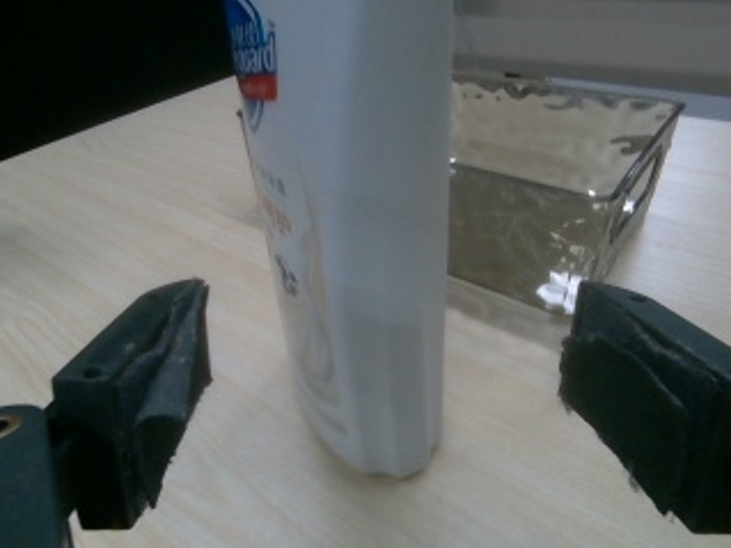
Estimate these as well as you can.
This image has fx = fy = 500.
Compute the depth of the point at (713, 406) in camera coordinates. Answer in a sentence.
Seen from the camera, the point at (713, 406) lies at a depth of 0.067 m.

Is the bottle at (360, 228) farther from the camera than the bin at (564, 193)? Write 1 for yes and 0 for no.
0

Between the point at (454, 397) and the bin at (564, 193), what's the distance? Answer in a sentence.
The vector from the point at (454, 397) to the bin at (564, 193) has a length of 0.110 m.

Would you say the point at (624, 260) or the point at (202, 60) is farther from the camera? Answer in a sentence.
When the point at (624, 260) and the point at (202, 60) are compared by camera distance, the farther is the point at (202, 60).

Of the two, the point at (454, 397) and the point at (154, 65), which is closest to the camera? Answer in a sentence.
From the camera's viewpoint, the closer of the point at (454, 397) and the point at (154, 65) is the point at (454, 397).

Which of the point at (461, 175) and the point at (67, 280) is at the greater distance from the camera? Answer in a sentence.
Comparing how far the point at (461, 175) and the point at (67, 280) are from the camera, the farther is the point at (67, 280).

